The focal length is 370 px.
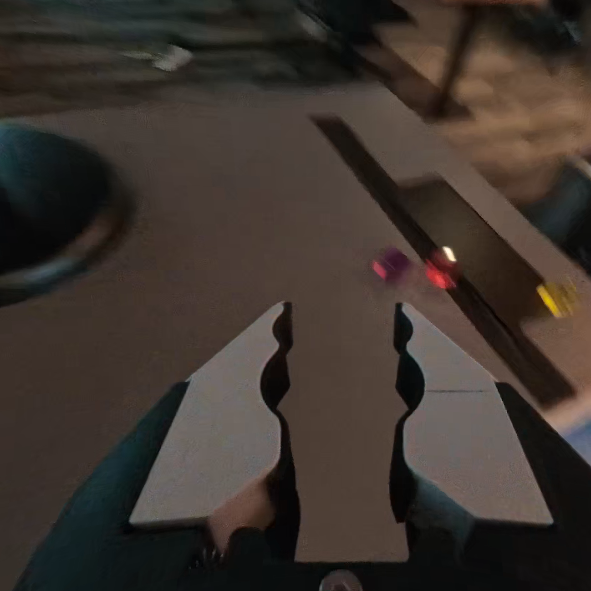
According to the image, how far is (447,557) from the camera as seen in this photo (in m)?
0.05

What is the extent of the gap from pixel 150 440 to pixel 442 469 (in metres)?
0.06

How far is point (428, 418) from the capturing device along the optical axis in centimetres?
7.7

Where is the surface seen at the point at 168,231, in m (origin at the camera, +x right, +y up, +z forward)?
(-0.131, 0.063, 0.429)

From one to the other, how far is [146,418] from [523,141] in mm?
2900

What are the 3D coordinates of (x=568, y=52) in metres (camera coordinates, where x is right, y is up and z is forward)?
(2.560, 2.230, 3.391)

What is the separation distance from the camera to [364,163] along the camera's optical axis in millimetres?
536

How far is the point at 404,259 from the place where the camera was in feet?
1.28

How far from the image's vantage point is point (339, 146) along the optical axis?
55.9 centimetres

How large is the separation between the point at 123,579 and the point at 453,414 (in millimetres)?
68

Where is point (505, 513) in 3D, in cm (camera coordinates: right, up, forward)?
(3.6, -3.8, 5.5)

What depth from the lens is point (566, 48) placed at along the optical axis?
3.43 meters

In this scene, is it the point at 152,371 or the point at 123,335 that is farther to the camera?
the point at 123,335

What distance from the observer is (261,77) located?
2560 millimetres

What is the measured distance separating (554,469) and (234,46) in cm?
325.0

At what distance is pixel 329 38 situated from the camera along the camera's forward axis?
116.22 inches

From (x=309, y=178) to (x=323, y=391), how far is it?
0.30 metres

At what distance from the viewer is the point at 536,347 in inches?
13.66

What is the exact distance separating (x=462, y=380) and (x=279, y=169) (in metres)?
0.47
